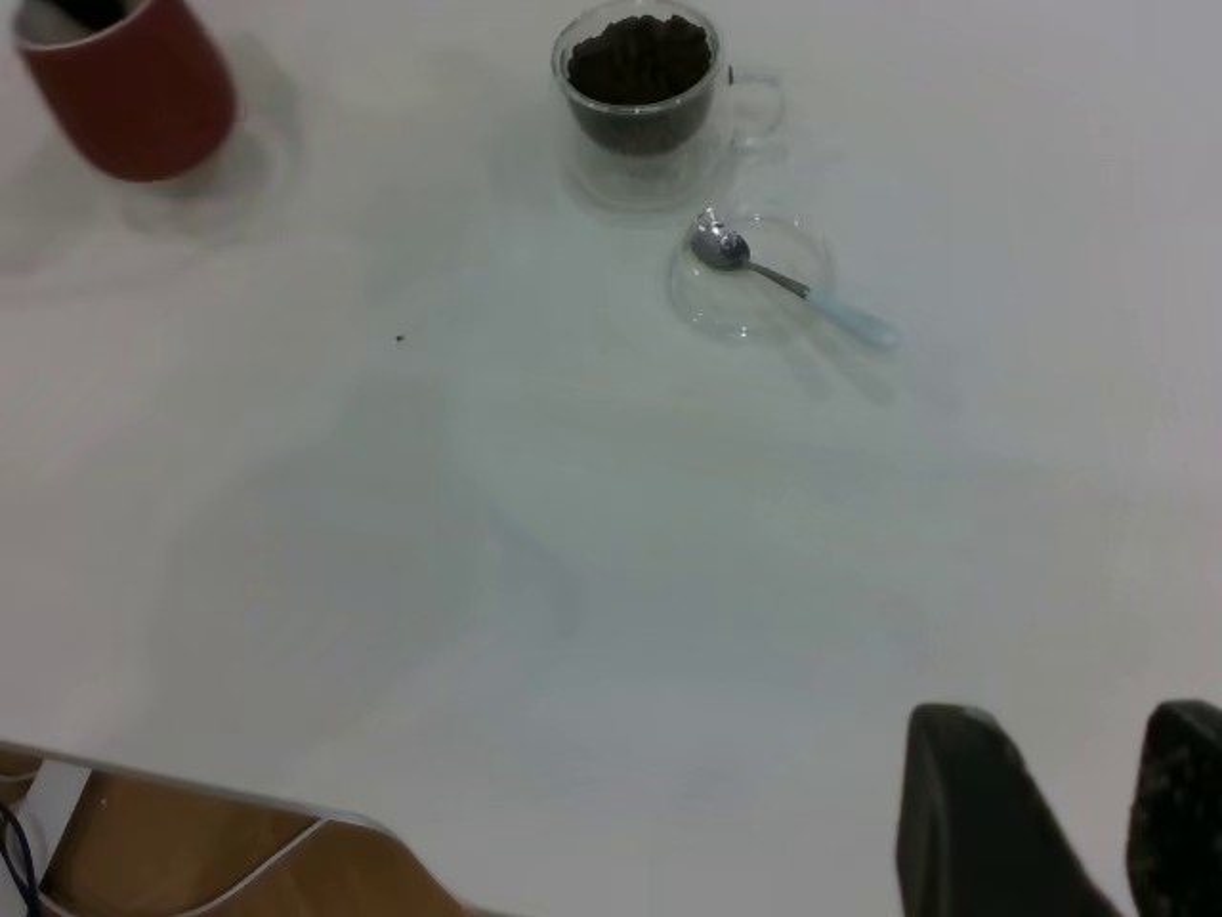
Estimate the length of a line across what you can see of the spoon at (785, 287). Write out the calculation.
Physical size ≈ 11.6 cm
Edges: (695, 228), (880, 349)
Size in the image = √((880 − 695)² + (349 − 228)²) = 221 px
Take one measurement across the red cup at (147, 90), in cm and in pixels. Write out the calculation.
Physical size ≈ 9.4 cm
Edges: (41, 90), (233, 90)
Size in the image = 233 − 41 = 192 px
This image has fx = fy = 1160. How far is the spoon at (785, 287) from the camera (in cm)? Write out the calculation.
Distance = focal length × physical size ÷ size in the image = 1160 × 11.6 ÷ 221 = 60.9 cm
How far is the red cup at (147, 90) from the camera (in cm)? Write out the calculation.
Distance = focal length × physical size ÷ size in the image = 1160 × 9.4 ÷ 192 = 56.8 cm
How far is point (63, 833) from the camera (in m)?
1.27
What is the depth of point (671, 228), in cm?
61.5
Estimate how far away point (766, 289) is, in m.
0.59
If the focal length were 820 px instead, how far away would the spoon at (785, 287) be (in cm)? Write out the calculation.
Distance = focal length × physical size ÷ size in the image = 820 × 11.6 ÷ 221 = 43.0 cm
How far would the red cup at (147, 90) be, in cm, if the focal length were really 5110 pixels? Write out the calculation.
Distance = focal length × physical size ÷ size in the image = 5110 × 9.4 ÷ 192 = 250.2 cm
